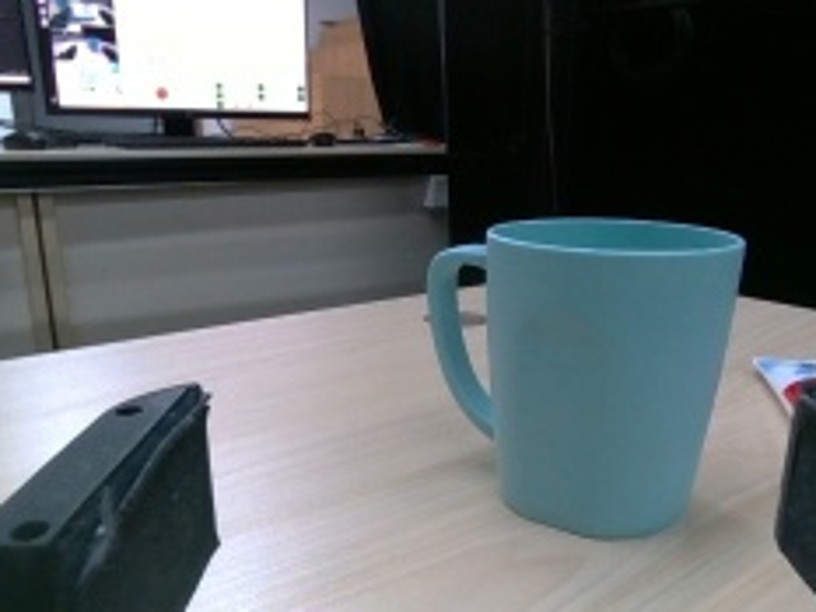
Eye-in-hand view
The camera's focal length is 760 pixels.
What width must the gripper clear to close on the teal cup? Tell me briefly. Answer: roughly 11cm
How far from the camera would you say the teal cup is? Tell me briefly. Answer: Estimated at 23cm.
